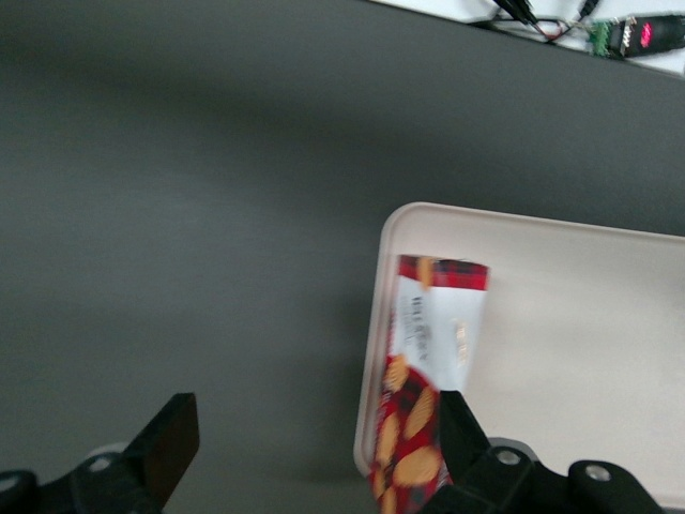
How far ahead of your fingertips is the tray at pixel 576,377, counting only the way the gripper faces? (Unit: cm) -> 22 centimeters.
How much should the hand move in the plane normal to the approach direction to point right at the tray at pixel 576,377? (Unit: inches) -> 9 inches right and 4 inches down.
